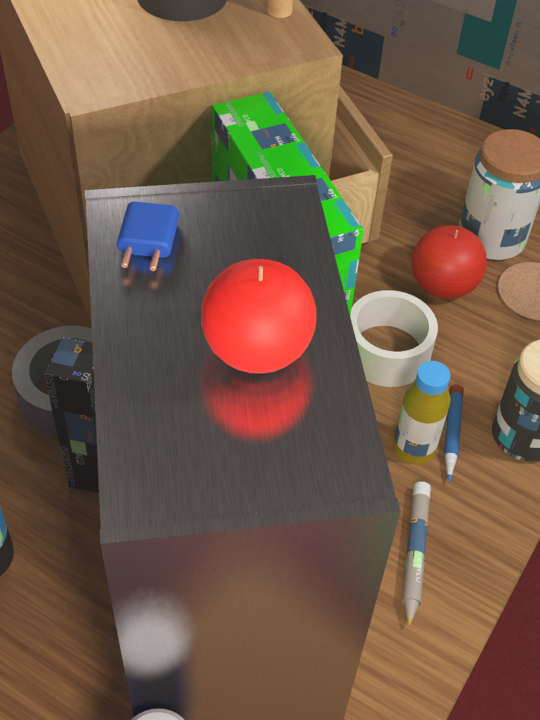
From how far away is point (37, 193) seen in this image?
1.231 m

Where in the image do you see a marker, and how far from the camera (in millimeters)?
[416,549], 936 millimeters

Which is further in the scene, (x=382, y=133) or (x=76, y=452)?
(x=382, y=133)

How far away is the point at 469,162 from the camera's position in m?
1.306

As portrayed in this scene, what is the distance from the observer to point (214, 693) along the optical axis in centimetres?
74.7

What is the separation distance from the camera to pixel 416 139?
1330mm

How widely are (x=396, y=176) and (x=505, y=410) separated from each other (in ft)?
1.359

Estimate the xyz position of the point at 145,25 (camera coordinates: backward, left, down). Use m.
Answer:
(-0.950, 0.117, -0.313)

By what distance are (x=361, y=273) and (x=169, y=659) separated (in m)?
0.600

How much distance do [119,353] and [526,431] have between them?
1.611 feet

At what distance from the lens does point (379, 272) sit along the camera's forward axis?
1177 mm

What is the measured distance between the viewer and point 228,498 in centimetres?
57.1

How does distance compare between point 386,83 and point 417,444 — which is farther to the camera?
point 386,83

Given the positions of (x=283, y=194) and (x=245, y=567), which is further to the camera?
(x=283, y=194)

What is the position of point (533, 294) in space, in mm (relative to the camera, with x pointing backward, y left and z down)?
(-1159, -301, -75)

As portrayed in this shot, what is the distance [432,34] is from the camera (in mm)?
1312

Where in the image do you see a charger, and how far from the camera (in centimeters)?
(148, 231), 68.0 centimeters

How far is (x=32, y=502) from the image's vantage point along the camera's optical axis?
97.0 centimetres

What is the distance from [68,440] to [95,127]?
278mm
